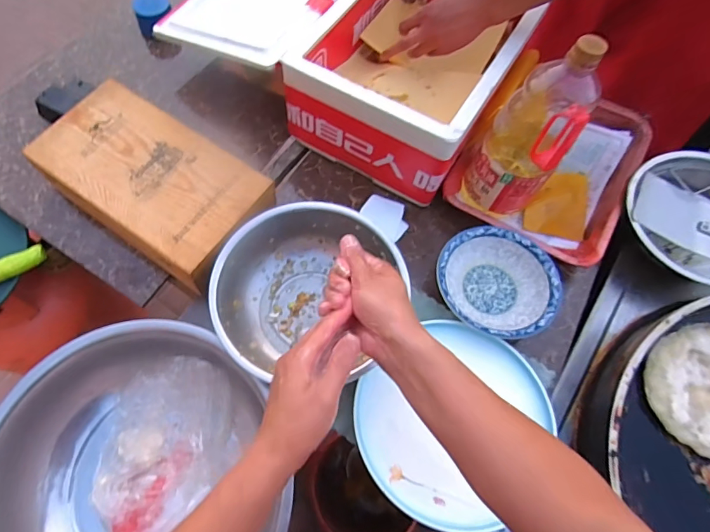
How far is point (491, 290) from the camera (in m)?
0.612
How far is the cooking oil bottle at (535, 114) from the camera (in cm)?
60.3
